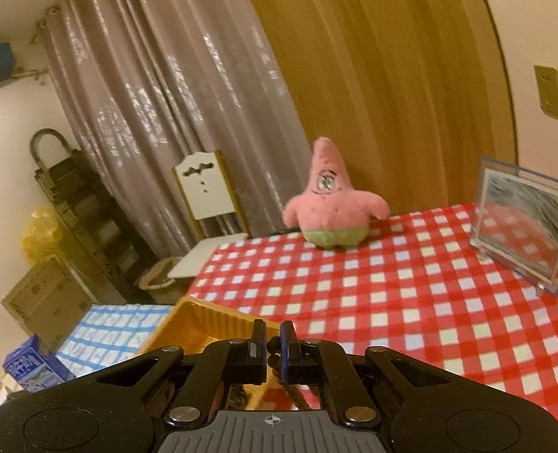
A straight line from the surface at (44,296) to the surface at (415,330) would be 1.7 m long.
The range from the camera to the surface at (47,107) is 1.8 m.
The surface at (67,302) has a depth from the camera of 1.4 m.
The z-distance from the camera to the surface at (44,296) is 1.2 m.
Checking the surface at (415,330) against the surface at (208,276), the one with less depth is the surface at (415,330).
The surface at (97,95) appears at a camera distance of 1.7 m.
